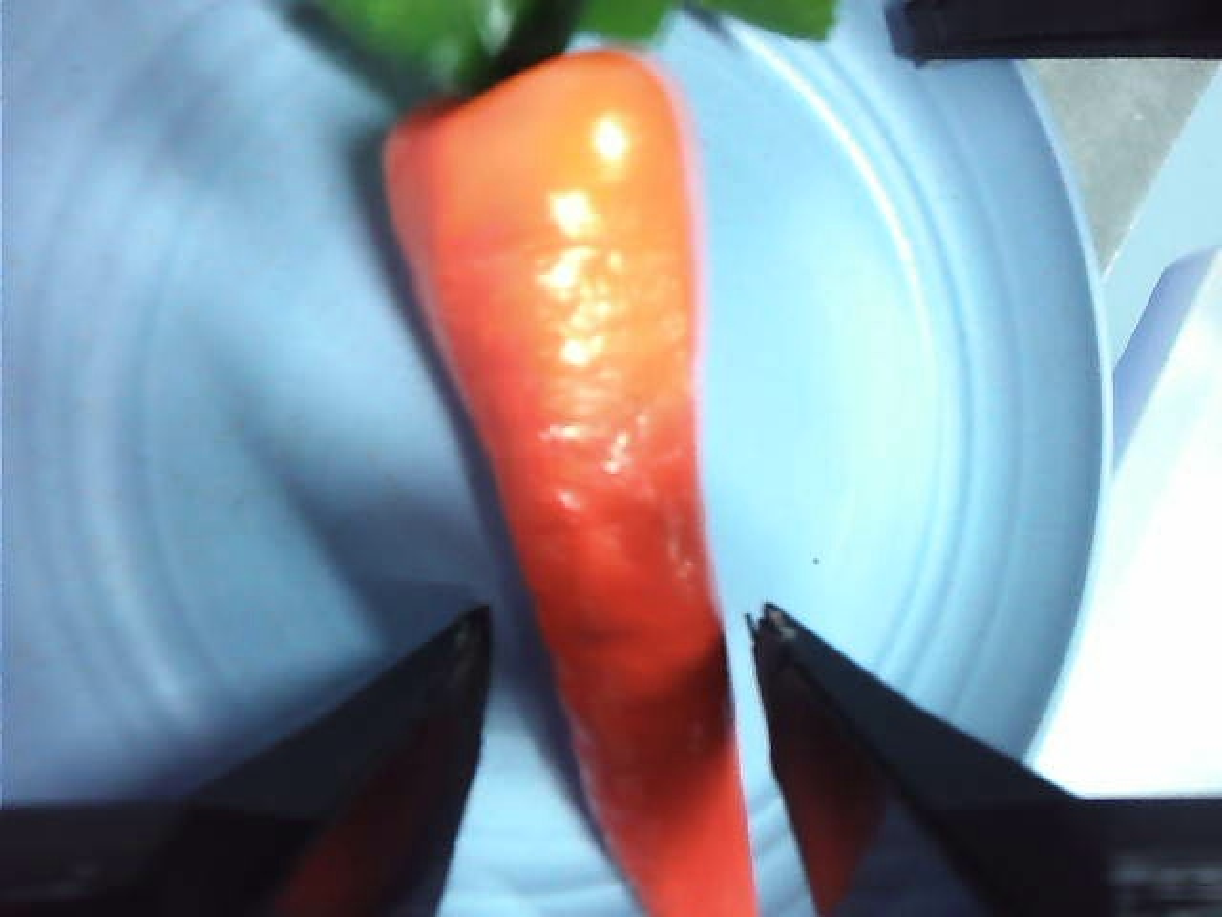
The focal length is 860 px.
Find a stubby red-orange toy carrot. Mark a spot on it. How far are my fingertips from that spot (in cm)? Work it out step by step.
Where the fingertips would meet: at (624, 634), depth ~ 13.3 cm
Stubby red-orange toy carrot: at (590, 478), depth ~ 12.4 cm
Forward = object depth - fingertip depth = 12.4 - 13.3 = -0.9 cm
Right of the fingertips ~ -0.5 cm
Down from the fingertips ~ -2.4 cm
Straight-line distance = sqrt(forward**2 + right**2 + down**2) = sqrt((-0.9)**2 + (-0.5)**2 + (-2.4)**2) = 2.6 cm
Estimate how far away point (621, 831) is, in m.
0.14
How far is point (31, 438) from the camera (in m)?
0.13
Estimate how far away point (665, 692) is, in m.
0.13
